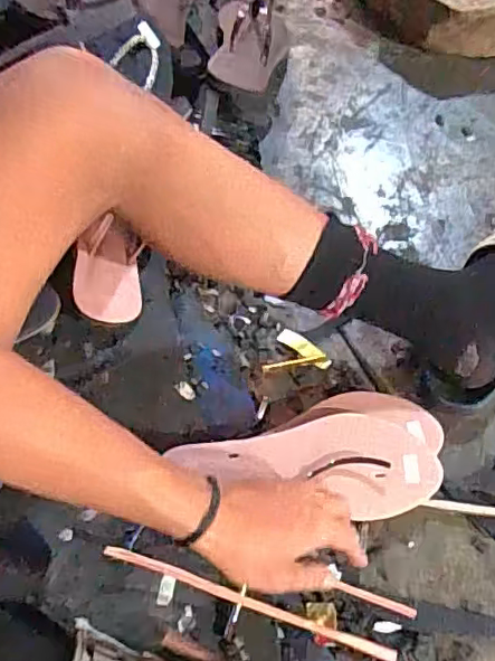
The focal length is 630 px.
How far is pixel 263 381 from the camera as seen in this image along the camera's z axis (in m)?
0.62

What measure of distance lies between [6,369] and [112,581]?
248 millimetres

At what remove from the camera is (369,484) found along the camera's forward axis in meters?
0.54

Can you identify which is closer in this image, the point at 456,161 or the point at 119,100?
the point at 119,100

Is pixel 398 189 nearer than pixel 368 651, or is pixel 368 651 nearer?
pixel 368 651

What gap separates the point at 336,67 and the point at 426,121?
13.4 cm

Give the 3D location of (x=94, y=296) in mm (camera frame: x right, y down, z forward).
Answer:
(-141, -30, 612)

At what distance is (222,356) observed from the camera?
0.63 metres

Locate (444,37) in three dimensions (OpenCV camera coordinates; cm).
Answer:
(24.2, -35.4, 77.1)

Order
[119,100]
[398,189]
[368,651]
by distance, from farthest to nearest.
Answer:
[398,189], [368,651], [119,100]

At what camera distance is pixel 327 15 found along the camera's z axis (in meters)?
0.85

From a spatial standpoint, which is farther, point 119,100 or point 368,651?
point 368,651

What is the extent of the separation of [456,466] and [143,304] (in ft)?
1.10

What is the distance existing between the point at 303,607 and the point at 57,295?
35.5cm

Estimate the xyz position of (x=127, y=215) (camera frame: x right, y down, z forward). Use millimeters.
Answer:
(-86, -84, 482)

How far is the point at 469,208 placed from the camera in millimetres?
699

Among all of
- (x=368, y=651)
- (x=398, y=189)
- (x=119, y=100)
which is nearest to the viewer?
(x=119, y=100)

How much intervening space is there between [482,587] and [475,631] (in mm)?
36

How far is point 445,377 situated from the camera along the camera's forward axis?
1.972 ft

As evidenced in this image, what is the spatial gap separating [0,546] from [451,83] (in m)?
0.73

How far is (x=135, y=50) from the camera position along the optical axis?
1.938 ft

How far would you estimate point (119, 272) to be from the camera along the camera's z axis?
63.4cm

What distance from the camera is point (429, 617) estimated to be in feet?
1.68
